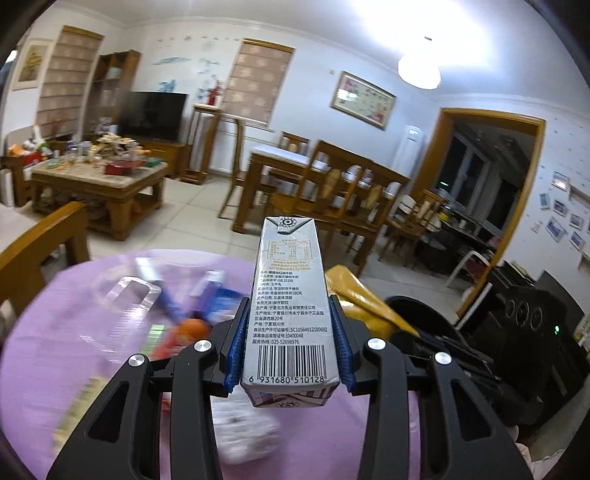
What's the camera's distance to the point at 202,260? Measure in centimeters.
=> Approx. 39.1 cm
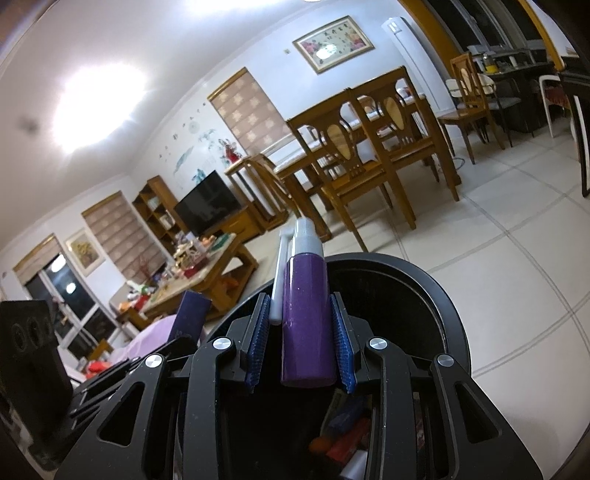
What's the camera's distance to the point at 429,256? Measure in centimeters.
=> Approx. 115.8 cm
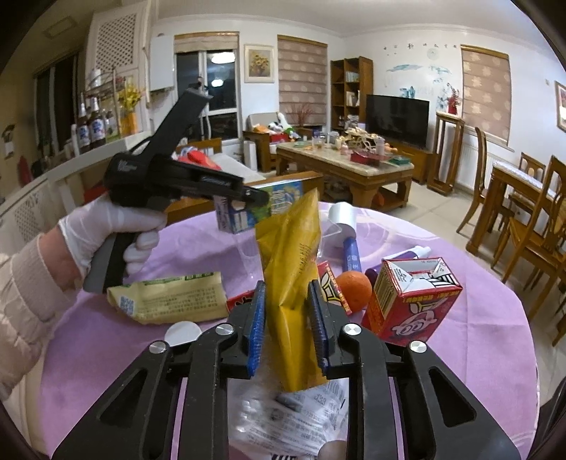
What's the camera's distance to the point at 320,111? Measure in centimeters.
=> Approx. 373.8 cm
